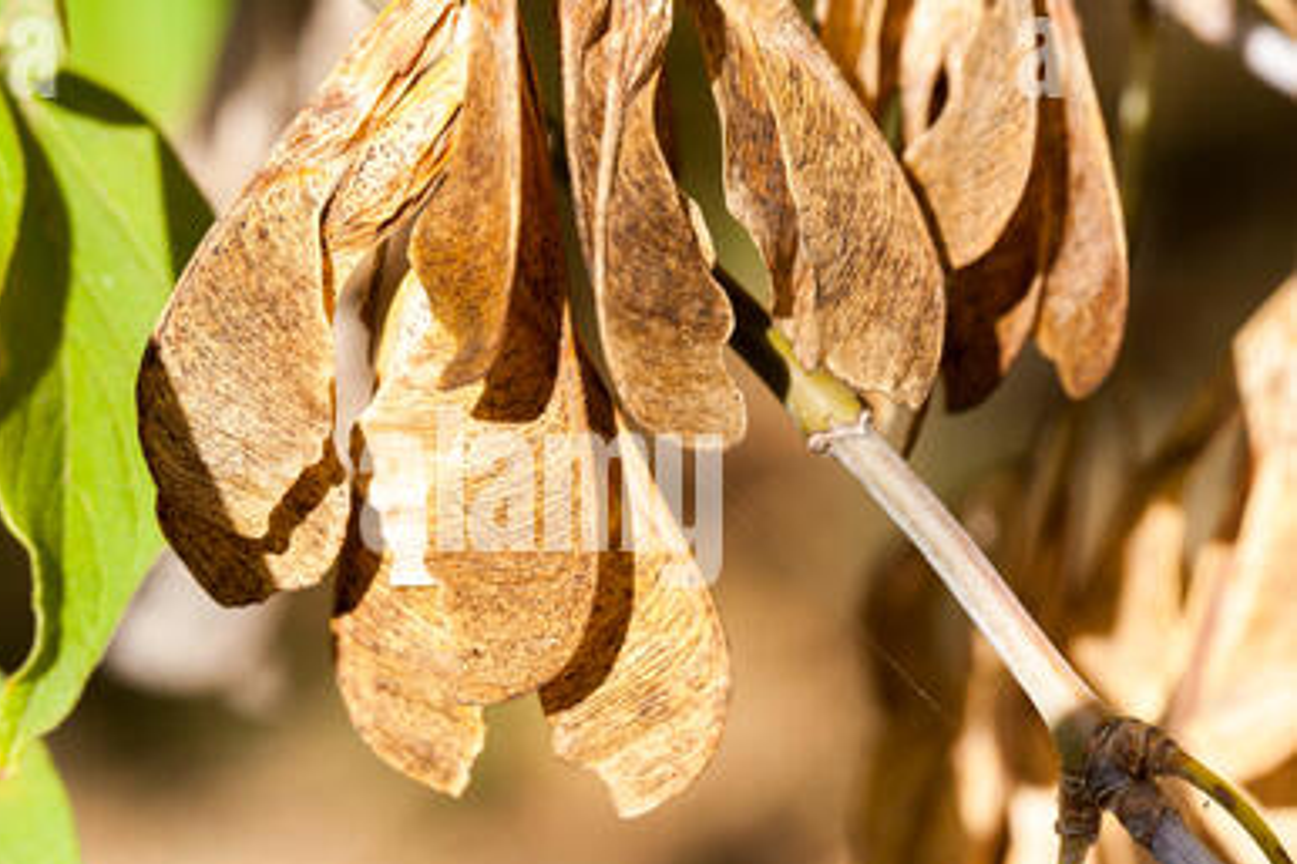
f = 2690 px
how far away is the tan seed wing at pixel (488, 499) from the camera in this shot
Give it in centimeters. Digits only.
12.5
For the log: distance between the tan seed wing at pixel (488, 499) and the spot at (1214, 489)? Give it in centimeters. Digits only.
7.3
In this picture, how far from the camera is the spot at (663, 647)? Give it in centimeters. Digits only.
13.1
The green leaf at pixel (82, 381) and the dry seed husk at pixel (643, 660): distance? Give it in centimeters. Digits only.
4.0
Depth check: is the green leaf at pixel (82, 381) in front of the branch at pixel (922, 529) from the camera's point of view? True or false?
False.
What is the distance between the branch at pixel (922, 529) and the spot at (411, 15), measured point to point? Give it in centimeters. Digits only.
3.4
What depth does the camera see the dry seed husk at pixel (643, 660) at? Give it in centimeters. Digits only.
13.1
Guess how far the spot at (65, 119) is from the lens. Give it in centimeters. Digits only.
15.5
